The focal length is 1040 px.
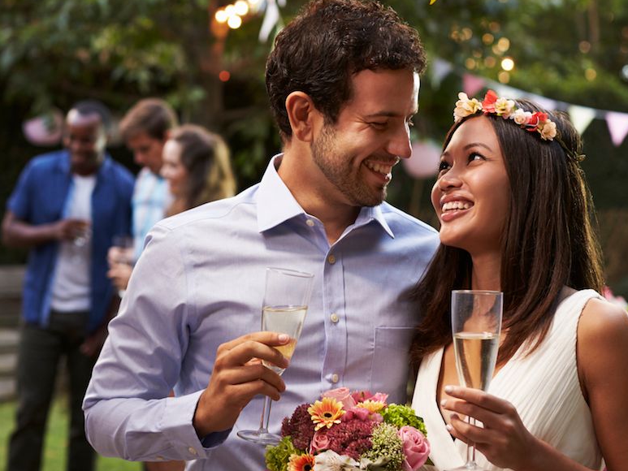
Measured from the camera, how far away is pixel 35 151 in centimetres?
1053

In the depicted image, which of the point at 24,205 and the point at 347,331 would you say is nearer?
the point at 347,331

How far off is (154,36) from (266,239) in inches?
238

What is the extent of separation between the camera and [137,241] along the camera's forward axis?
18.0ft

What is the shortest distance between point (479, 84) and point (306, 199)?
5.02 meters

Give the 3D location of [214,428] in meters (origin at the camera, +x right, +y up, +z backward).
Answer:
(-0.19, -0.37, -1.99)

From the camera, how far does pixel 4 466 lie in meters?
7.19

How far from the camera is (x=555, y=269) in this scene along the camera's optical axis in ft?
7.52

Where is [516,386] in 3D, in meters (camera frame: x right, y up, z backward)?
(0.43, -0.32, -2.22)

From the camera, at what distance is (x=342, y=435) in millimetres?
1870

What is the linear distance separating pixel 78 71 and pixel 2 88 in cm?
303

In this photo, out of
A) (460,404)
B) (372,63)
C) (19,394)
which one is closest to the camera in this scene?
(460,404)

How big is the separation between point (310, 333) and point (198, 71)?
6.35m

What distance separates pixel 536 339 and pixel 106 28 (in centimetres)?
619

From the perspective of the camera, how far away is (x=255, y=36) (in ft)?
25.6

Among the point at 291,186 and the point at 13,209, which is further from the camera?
the point at 13,209

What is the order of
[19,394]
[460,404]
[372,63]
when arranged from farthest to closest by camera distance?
[19,394] > [372,63] > [460,404]

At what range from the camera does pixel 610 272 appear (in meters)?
14.2

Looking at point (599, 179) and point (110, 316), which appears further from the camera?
point (599, 179)

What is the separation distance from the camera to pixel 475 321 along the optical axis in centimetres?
185

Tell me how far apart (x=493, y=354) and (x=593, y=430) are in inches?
18.9

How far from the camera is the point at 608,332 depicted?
7.06 feet

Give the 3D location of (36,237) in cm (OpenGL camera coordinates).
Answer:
(-154, -1, -568)
